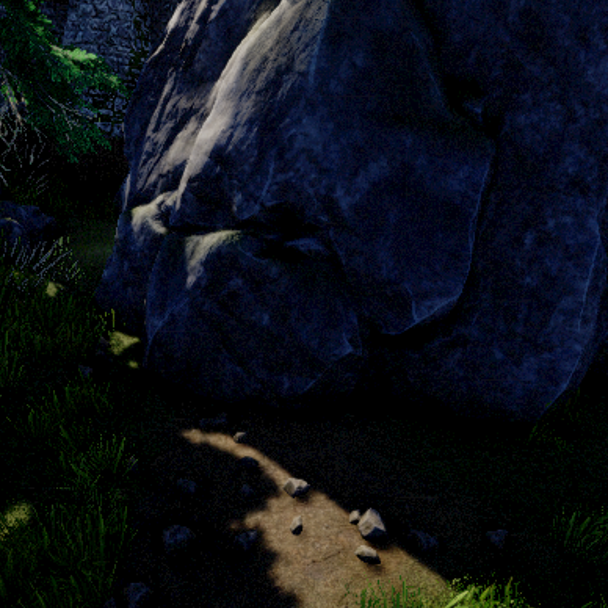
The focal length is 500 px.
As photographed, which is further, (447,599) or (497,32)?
(497,32)

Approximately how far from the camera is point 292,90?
21.7 ft

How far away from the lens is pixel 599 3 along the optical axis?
6.83m

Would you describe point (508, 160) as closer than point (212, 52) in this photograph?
Yes

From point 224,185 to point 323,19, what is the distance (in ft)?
8.02

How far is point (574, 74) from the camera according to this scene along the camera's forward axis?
6890mm

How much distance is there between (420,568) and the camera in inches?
187

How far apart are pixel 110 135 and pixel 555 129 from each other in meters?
21.4

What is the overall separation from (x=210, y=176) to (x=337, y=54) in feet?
7.59

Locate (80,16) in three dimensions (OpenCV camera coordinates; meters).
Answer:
(-9.82, -12.53, 22.10)

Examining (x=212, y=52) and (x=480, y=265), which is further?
(x=212, y=52)

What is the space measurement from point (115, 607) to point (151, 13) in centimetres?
2694

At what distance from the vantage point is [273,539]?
4.85 m

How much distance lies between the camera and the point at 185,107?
29.0 ft

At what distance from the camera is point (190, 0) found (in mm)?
9369

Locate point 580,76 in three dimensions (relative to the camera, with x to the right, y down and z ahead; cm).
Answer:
(362, -299, 688)

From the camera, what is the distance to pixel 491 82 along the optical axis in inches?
280

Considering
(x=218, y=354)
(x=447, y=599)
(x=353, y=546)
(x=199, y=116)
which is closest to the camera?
(x=447, y=599)

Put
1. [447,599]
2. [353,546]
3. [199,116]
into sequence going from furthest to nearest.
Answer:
[199,116], [353,546], [447,599]

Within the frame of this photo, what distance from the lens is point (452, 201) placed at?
6.75 metres

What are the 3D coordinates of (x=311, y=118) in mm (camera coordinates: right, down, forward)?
(71, -2341, 6468)

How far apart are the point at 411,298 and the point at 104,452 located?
4.26 m

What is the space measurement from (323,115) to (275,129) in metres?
0.65
